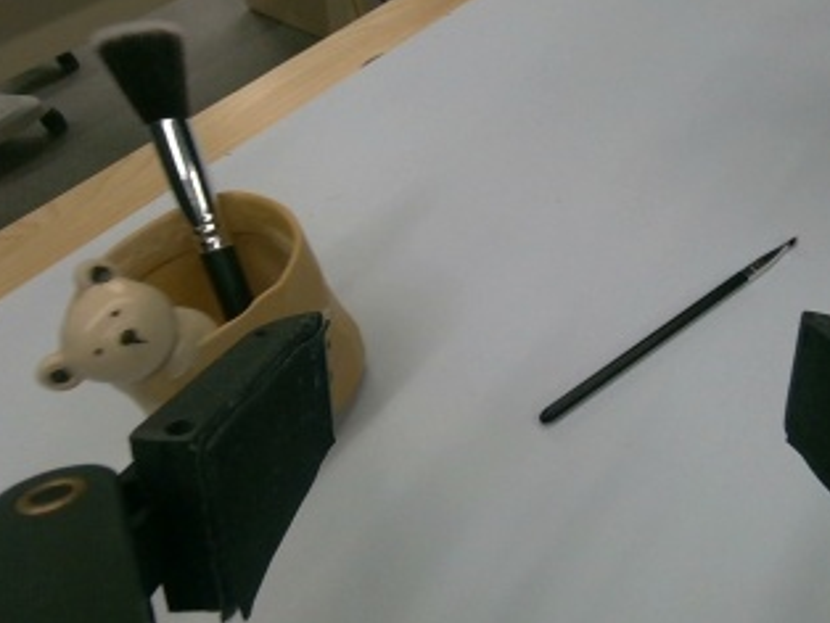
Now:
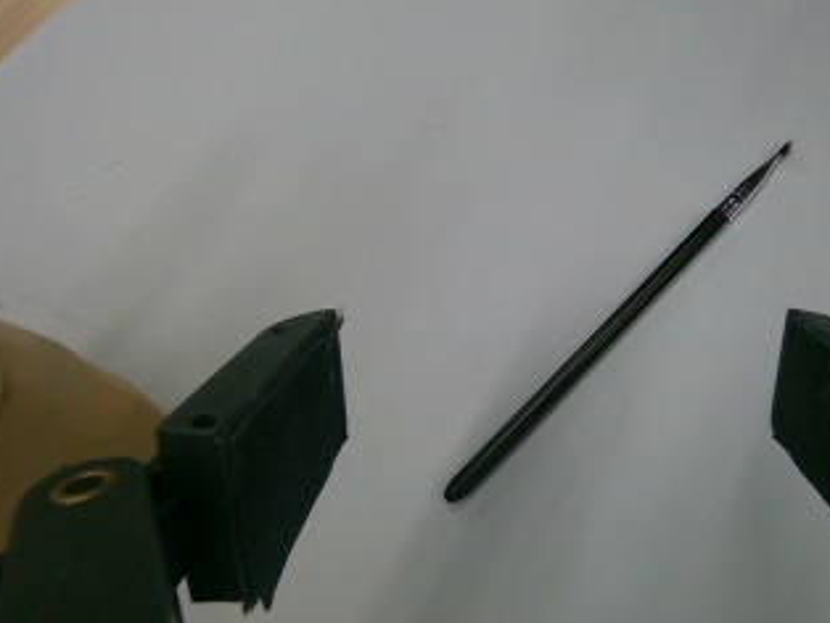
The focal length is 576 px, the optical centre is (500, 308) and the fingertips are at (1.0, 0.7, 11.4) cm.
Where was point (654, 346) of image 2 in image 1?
[689, 351]
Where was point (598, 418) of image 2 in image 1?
[644, 393]
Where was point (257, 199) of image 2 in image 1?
[427, 230]
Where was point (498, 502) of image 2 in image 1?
[574, 428]
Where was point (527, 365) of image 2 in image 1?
[601, 350]
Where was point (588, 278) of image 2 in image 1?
[647, 304]
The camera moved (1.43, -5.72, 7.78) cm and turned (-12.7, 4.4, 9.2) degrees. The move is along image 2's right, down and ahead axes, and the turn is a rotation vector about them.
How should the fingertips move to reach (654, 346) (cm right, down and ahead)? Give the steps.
Same point in image 1: (689, 351)
Lens distortion: small
Without the rotation = (689, 351) rotated by (12.7, -4.4, -9.2) degrees = (637, 196)
Shift in y = 196 − 346 = -150 px
Pixels from centre = 196 − 308 = -112 px
Depth = (focal length × move down − pixels from centre × move ahead) ÷ shift = (576 × (-5.72) − (-112) × 7.78) ÷ (-150) = (-3294.72 − (-871.36)) ÷ (-150) = -2423.36 ÷ (-150) = 16.2 cm
Right of the camera = (x − centre x) × depth ÷ focal length = (654 − 500) × 16.2 ÷ 576 = 4.3 cm
Down from the camera = (y − centre y) × depth ÷ focal length = (346 − 308) × 16.2 ÷ 576 = 1.1 cm
From the fingertips = (right, down, depth) − fingertips = (4.3, 1.1, 16.2) − (1.0, 0.7, 11.4) = (3.3, 0.4, 4.8) cm
Between the fingers? no
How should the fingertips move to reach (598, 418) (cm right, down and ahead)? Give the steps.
Same point in image 1: (644, 393)
Lens distortion: small
Without the rotation = (644, 393) rotated by (12.7, -4.4, -9.2) degrees = (599, 245)
Shift in y = 245 − 418 = -173 px
Pixels from centre = 245 − 308 = -63 px
Depth = (focal length × move down − pixels from centre × move ahead) ÷ shift = (576 × (-5.72) − (-63) × 7.78) ÷ (-173) = (-3294.72 − (-490.14)) ÷ (-173) = -2804.58 ÷ (-173) = 16.2 cm
Right of the camera = (x − centre x) × depth ÷ focal length = (598 − 500) × 16.2 ÷ 576 = 2.8 cm
Down from the camera = (y − centre y) × depth ÷ focal length = (418 − 308) × 16.2 ÷ 576 = 3.1 cm
From the fingertips = (right, down, depth) − fingertips = (2.8, 3.1, 16.2) − (1.0, 0.7, 11.4) = (1.8, 2.4, 4.8) cm
Between the fingers? no
